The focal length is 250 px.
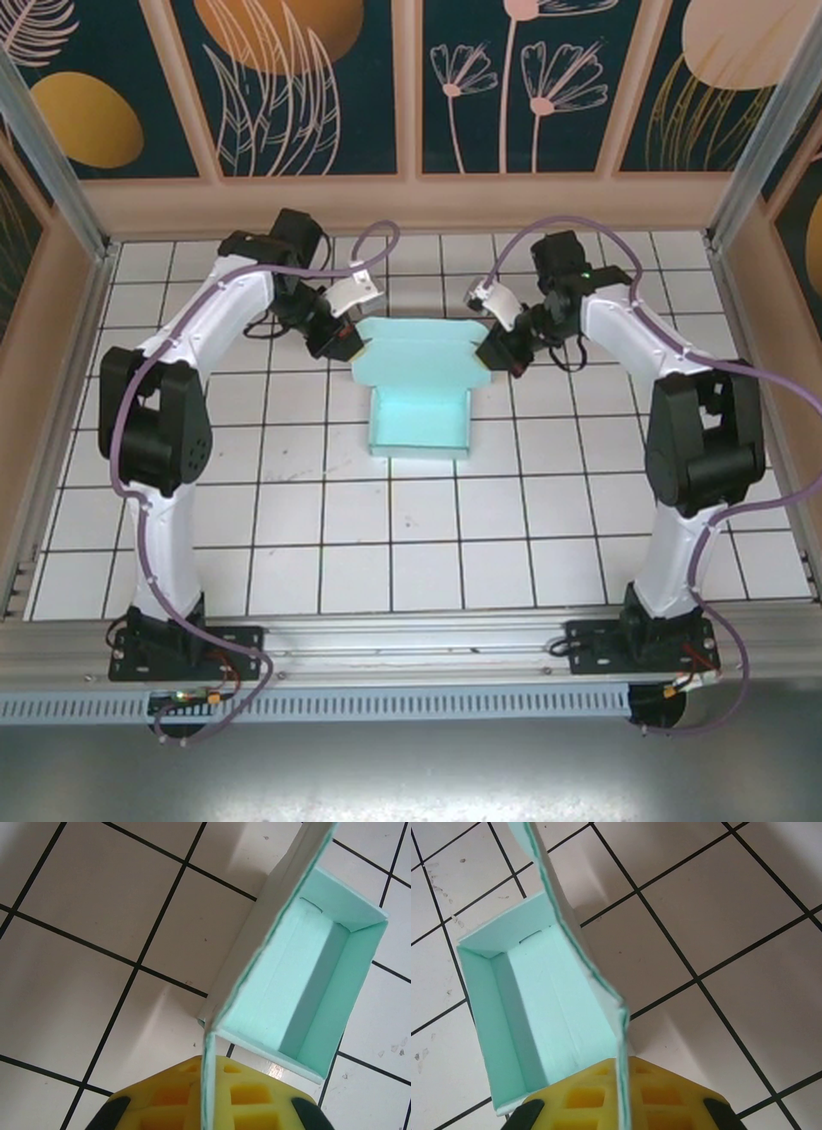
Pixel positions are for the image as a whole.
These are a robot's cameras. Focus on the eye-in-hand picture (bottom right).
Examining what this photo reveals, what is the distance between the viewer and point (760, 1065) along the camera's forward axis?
18.3cm

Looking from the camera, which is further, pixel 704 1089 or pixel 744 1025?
pixel 744 1025

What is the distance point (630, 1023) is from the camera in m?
0.21

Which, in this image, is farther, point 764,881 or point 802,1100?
point 764,881

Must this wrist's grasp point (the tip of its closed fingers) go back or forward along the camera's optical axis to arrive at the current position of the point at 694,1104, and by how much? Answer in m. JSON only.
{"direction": "back", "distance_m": 0.033}

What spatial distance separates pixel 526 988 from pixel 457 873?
17.9 cm

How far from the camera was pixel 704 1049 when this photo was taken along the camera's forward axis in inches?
7.66

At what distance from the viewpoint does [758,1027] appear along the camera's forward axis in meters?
0.19

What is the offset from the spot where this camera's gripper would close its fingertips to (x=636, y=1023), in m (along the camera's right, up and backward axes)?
(0.014, -0.003, -0.119)

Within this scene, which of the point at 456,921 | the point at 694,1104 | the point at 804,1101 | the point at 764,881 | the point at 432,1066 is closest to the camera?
the point at 694,1104

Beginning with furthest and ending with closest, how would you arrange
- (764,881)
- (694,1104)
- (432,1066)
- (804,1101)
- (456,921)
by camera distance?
(456,921)
(432,1066)
(764,881)
(804,1101)
(694,1104)

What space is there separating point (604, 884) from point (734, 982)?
0.488 ft

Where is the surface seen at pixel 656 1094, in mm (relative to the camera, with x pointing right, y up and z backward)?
(11, -32, -71)

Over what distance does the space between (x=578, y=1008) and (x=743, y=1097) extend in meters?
0.14

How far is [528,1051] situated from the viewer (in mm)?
227

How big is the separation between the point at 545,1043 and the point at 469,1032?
84 mm

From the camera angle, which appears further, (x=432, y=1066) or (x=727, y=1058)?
(x=432, y=1066)

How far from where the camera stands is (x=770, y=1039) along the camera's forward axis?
18.5 cm

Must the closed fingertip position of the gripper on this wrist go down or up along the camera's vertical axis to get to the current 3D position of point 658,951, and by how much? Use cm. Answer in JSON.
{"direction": "up", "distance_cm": 5.8}

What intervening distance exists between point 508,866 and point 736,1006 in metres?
0.27

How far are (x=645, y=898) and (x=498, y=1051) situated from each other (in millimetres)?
186

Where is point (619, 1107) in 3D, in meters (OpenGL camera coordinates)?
(0.001, -0.031, -0.060)

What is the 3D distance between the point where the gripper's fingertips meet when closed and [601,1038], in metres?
0.12

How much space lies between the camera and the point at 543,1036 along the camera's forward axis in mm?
227

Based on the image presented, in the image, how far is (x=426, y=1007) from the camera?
26.6cm

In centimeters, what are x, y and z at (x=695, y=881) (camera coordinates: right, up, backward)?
(7.1, 8.7, -22.6)

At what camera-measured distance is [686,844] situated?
23.6cm
